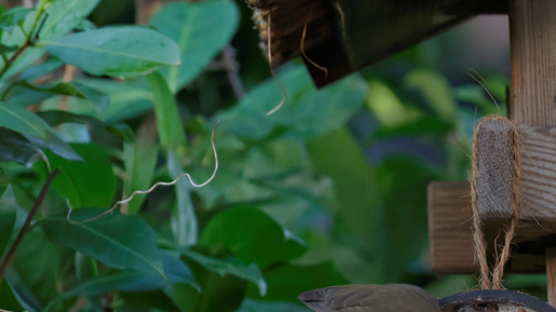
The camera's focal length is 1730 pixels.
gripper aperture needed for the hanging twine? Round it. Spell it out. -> Three centimetres
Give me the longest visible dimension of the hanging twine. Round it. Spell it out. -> Ten centimetres
